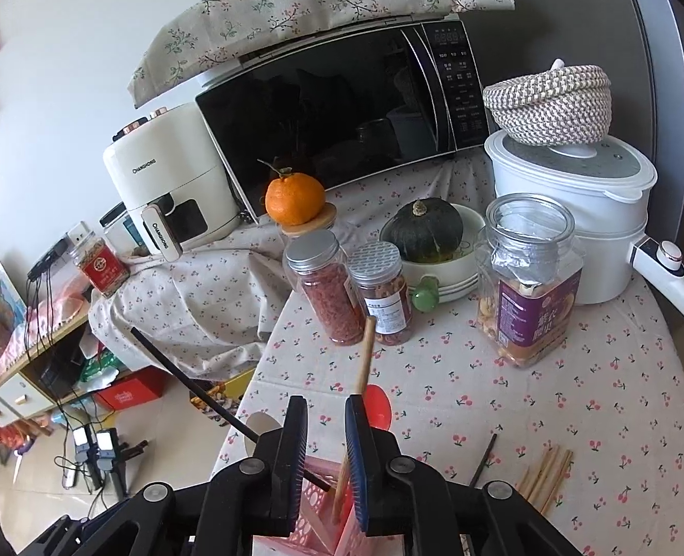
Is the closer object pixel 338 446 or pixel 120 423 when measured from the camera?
pixel 338 446

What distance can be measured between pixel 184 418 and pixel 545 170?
96.4 centimetres

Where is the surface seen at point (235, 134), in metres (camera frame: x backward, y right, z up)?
(-0.460, -0.167, 0.238)

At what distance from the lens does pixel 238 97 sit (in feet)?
1.396

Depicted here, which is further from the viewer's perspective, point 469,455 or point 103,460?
point 103,460

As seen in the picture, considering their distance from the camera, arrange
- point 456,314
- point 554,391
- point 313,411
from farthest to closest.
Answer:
1. point 456,314
2. point 313,411
3. point 554,391

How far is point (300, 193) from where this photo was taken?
0.430 metres

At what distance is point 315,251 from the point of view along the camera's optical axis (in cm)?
34.5

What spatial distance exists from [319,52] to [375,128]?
0.162m

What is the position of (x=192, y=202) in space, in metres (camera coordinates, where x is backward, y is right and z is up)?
(-0.563, -0.289, 0.156)

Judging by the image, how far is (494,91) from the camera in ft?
1.007

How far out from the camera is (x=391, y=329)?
0.388 metres

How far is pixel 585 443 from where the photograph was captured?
0.222 meters

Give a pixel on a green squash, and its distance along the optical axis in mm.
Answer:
[424,230], 409 mm

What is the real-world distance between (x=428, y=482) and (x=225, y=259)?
0.584m

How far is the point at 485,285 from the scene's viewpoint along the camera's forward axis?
1.076ft

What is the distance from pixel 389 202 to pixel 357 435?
0.554 m

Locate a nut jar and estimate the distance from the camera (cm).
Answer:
[527, 282], 25.6 cm

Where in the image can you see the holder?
(321, 524)

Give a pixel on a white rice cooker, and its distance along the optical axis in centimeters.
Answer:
(573, 189), 25.7 centimeters

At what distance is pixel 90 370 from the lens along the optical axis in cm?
73.7

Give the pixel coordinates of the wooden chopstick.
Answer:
[363, 369]
